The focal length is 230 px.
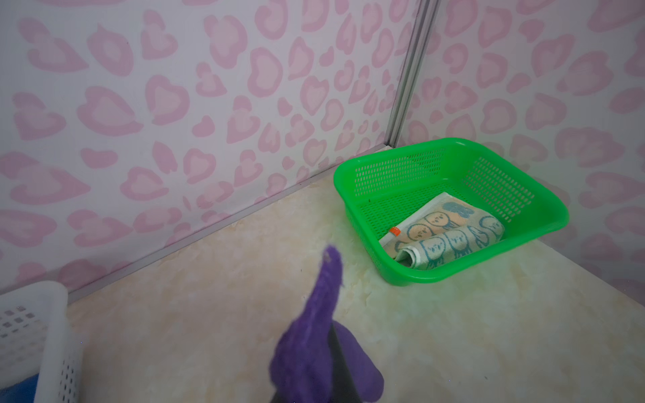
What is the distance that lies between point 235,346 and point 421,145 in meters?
0.51

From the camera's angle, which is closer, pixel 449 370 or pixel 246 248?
pixel 449 370

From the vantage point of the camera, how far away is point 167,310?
0.36 meters

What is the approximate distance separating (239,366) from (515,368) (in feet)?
1.27

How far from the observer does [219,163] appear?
430 mm

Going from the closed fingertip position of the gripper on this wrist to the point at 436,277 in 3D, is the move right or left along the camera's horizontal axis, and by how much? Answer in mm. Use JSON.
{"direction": "right", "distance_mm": 165}

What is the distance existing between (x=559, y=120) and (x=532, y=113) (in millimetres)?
42

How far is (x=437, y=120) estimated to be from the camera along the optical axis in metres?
0.61

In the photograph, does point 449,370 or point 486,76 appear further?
point 486,76

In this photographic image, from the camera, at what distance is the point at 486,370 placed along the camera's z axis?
0.32 m

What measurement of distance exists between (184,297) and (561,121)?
74.2 centimetres

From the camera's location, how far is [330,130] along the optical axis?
1.835 ft

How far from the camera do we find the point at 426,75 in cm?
58.4

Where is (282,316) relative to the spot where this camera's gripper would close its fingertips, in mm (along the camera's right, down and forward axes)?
(-49, 120, 262)

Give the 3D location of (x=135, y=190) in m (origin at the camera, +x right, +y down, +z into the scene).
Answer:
(-0.290, -0.016, 0.366)

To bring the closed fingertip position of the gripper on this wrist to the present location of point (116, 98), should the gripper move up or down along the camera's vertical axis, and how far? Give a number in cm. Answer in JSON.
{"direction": "up", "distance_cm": 17.6}

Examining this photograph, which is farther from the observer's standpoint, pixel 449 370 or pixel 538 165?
pixel 538 165

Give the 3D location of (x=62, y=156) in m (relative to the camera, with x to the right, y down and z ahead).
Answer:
(-0.327, -0.055, 0.293)

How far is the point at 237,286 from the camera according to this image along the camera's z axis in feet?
1.27

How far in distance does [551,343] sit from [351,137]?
528mm

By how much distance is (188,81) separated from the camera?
33.1 centimetres

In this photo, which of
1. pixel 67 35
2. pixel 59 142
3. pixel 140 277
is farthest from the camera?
pixel 140 277

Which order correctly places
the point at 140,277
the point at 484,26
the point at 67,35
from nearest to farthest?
the point at 67,35 → the point at 140,277 → the point at 484,26

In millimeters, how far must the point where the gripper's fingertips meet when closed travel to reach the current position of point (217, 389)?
296

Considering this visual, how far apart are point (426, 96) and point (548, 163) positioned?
298mm

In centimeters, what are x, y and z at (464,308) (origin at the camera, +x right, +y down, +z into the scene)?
(24.8, 16.6, 37.2)

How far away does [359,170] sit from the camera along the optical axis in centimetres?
47.7
